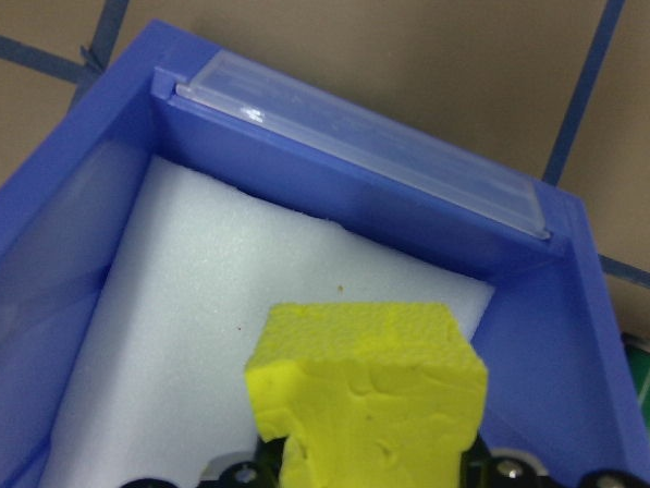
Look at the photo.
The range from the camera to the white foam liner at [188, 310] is 23.3 cm.
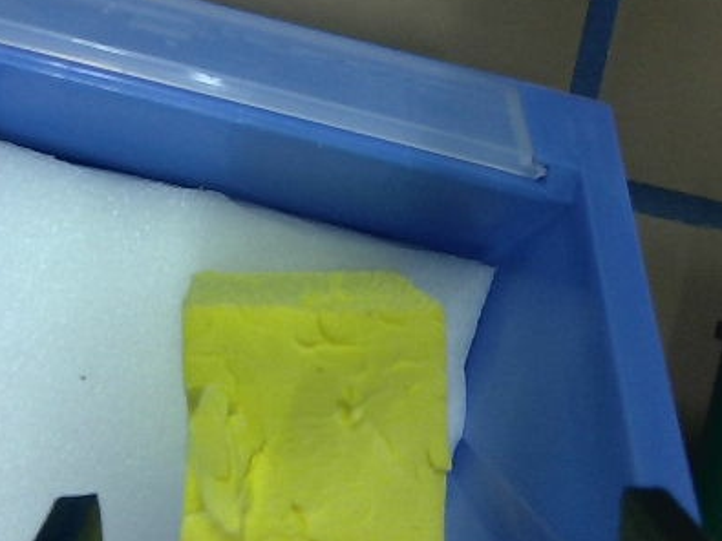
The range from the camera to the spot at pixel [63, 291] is 22.6 cm.
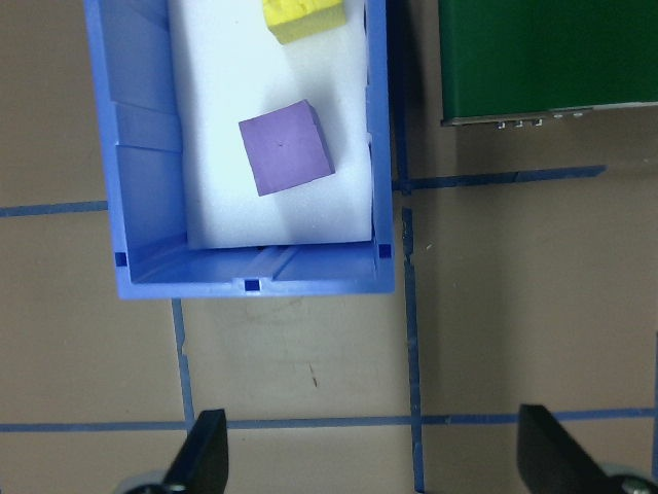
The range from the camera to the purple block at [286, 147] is 36.8 cm.
